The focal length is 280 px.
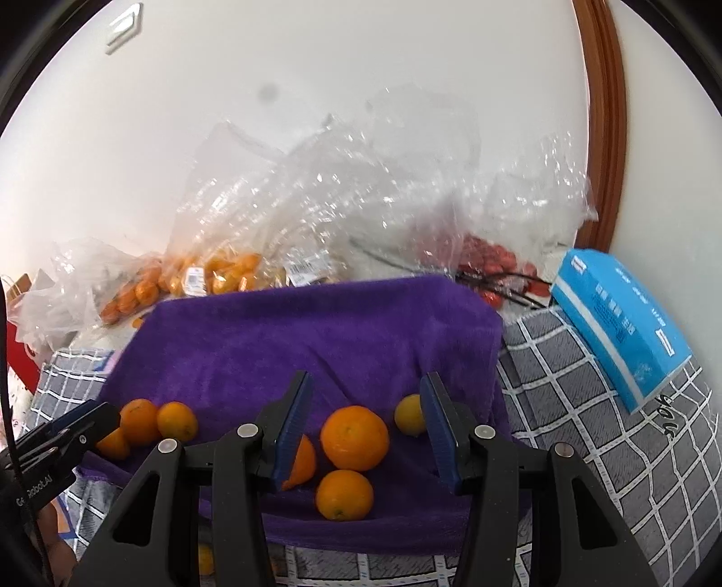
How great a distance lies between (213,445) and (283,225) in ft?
0.91

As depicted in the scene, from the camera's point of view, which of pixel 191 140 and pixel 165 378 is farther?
pixel 191 140

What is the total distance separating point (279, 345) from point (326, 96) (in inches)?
12.45

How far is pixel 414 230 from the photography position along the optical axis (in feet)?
0.82

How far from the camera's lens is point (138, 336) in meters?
0.23

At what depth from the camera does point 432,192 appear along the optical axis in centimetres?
21.5

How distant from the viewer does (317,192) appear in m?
0.27

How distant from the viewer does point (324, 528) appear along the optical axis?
101 millimetres

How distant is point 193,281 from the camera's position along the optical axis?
0.32m

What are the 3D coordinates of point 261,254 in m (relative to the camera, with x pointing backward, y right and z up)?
(-0.337, -0.135, 0.069)

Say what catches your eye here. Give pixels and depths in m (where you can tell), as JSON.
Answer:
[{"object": "blue box", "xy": [618, 325]}, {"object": "yellowish fruit", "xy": [409, 419], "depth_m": 0.161}]

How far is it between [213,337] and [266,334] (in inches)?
2.50

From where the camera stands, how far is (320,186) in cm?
26.3

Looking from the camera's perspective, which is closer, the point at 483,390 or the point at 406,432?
the point at 483,390

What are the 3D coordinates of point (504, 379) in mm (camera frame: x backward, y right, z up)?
(-196, 109, -57)

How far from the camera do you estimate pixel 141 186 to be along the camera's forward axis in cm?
32.1

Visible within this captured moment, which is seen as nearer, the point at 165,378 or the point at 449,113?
the point at 449,113

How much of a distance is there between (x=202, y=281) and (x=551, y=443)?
0.40 metres
